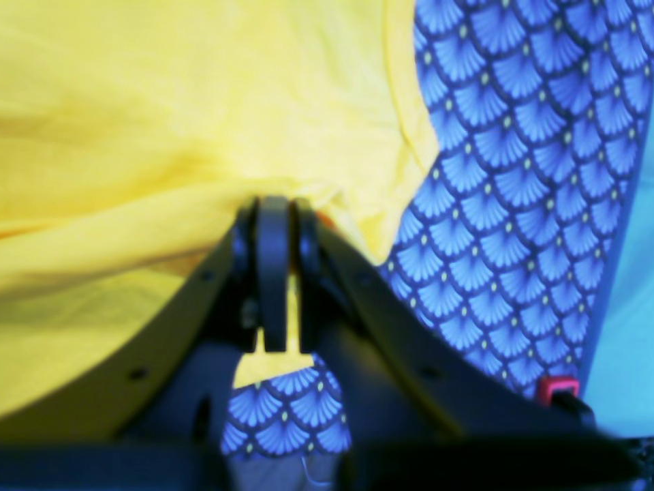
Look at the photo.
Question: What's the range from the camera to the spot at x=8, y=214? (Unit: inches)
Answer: 5.9 in

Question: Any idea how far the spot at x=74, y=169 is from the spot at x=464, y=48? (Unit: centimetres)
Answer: 21.4 cm

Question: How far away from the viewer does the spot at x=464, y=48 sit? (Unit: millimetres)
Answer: 218 mm

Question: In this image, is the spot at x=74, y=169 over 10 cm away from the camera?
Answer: yep

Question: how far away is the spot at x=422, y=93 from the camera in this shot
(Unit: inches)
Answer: 8.5 in

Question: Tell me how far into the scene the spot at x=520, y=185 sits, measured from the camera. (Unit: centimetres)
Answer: 24.7 cm

